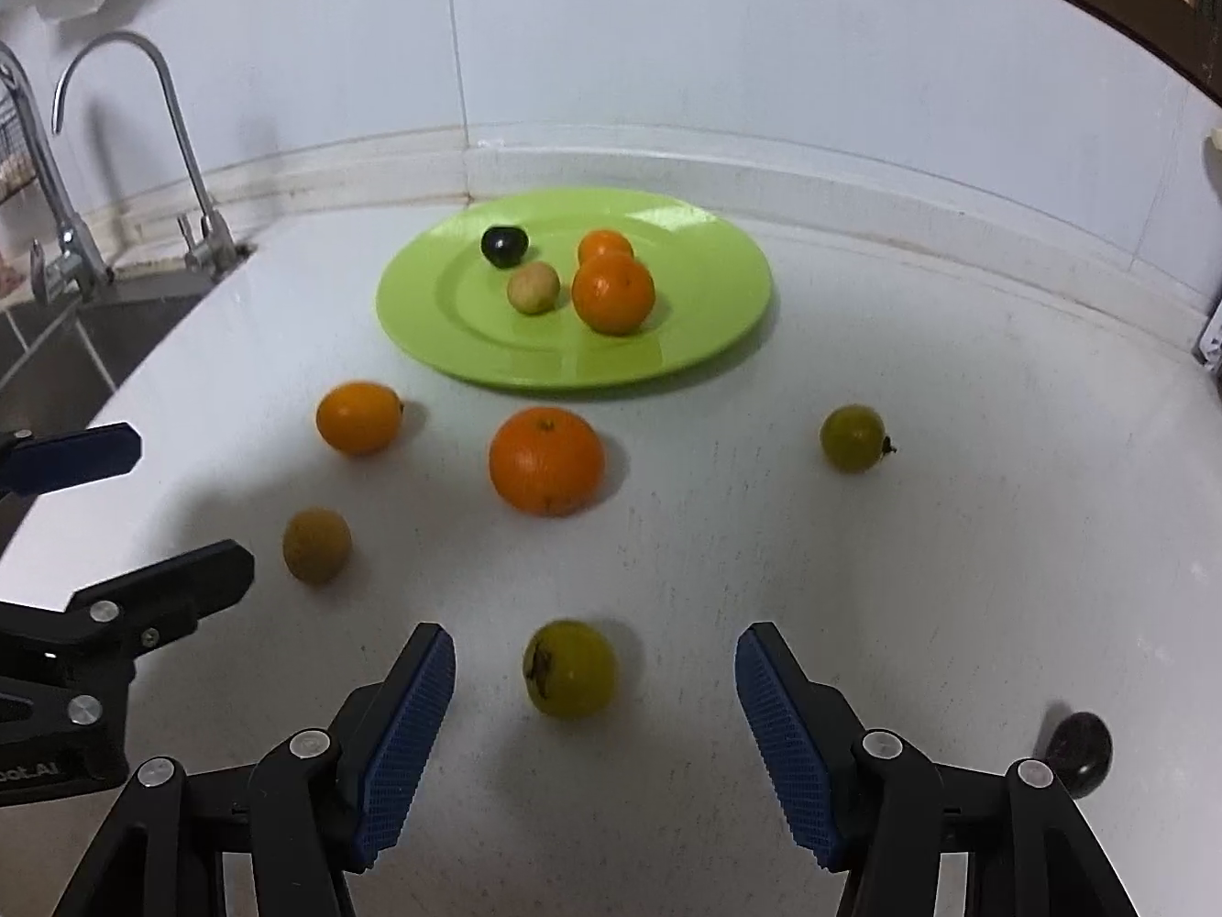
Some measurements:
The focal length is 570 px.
If a ripple spread out evenly in all directions from the camera, which object would it pass first, the tap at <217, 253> or the orange fruit at <548, 459>? Answer: the orange fruit
If a robot cleared objects in order of distance from the camera, nearest first, would the tap be cleared before the orange fruit at <548, 459>? Answer: no
Which way should the camera turn, left or right, for the tap to leave the frame before whatever is at the centre of the current view does? Answer: right
In a y-up frame laid over the photo, is the y component of the offset vector from the tap toward the yellow-green round fruit at <568, 667> negative or positive? Answer: negative
To separate the tap from the yellow-green round fruit at <568, 667> by inserting the gripper between them, on which side of the tap does it enter in the image, right or left? Answer: right
